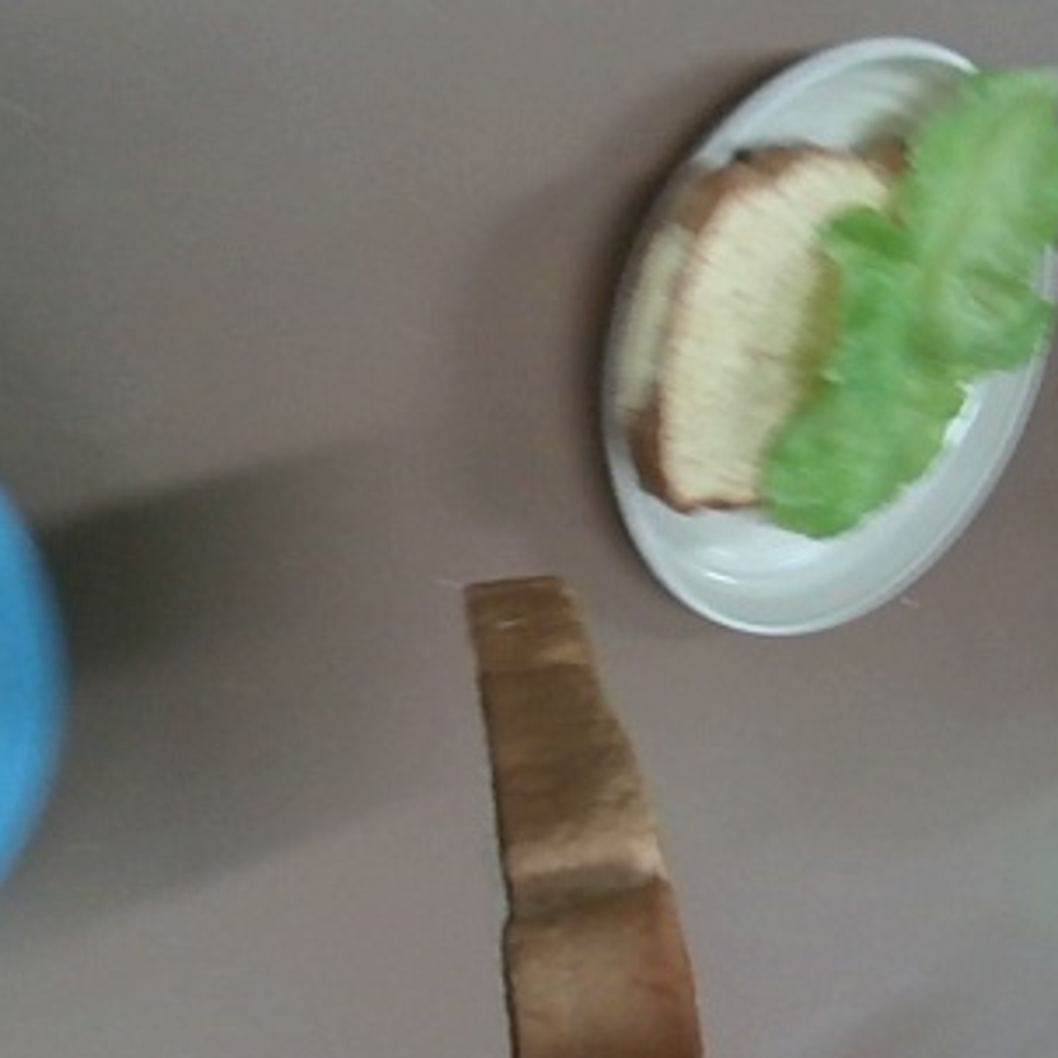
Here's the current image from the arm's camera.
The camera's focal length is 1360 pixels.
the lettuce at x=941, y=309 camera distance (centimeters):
43.7
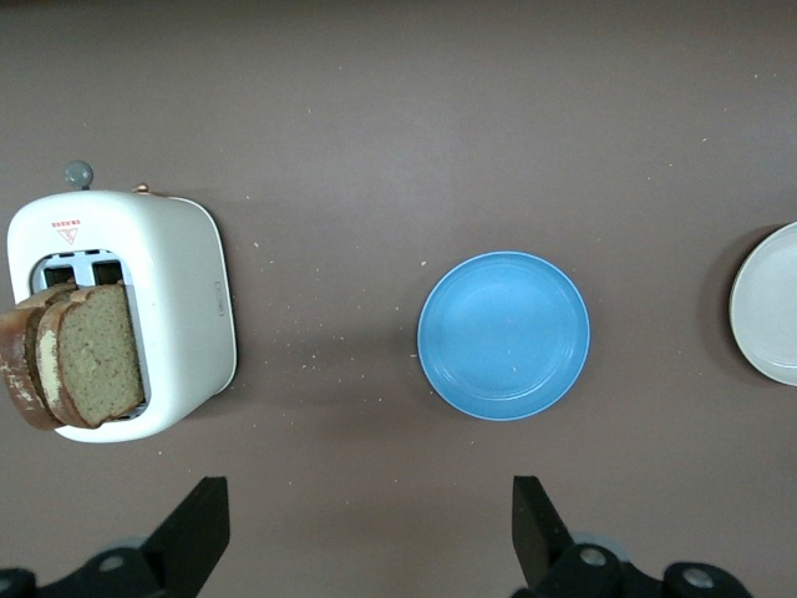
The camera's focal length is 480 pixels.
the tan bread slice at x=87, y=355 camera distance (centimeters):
37.0
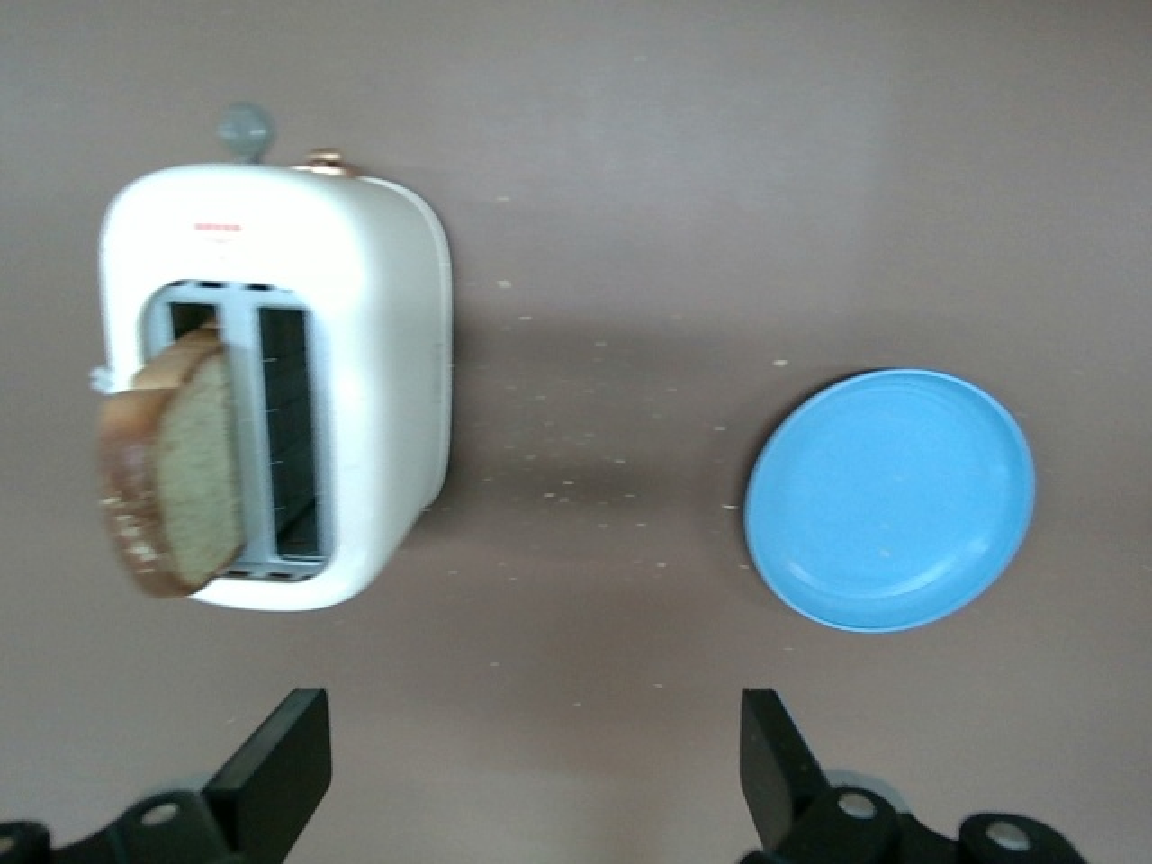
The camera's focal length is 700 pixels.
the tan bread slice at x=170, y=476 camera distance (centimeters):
28.1
